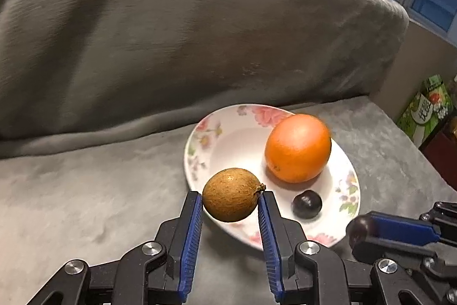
> If you stood beside the camera facing the same way as the lens, which side is the small orange at <298, 147> on, right or left?
a: left
b: right
b: right
> Which would hide a smaller part of the camera image when carried close to the lens, the brown round fruit at <232, 191> or the small orange at <298, 147>?
a: the small orange
b: the brown round fruit
b: the brown round fruit
> Comparing the brown round fruit at <232, 191> with the small orange at <298, 147>, is it an error to call the brown round fruit at <232, 191> the smaller one?
a: yes
b: no
b: no
> Towing the brown round fruit at <232, 191> and the small orange at <298, 147> away from the lens together, is the brown round fruit at <232, 191> the trailing one?
a: no
b: yes
b: yes
> If they were exactly equal in size, which would fill less of the frame: the brown round fruit at <232, 191> or the small orange at <298, 147>?
a: the small orange
b: the brown round fruit
a: the small orange
> Scanning this image left to right, as in English, would you reach the small orange at <298, 147> before or after the centre?
a: before
b: after
b: after
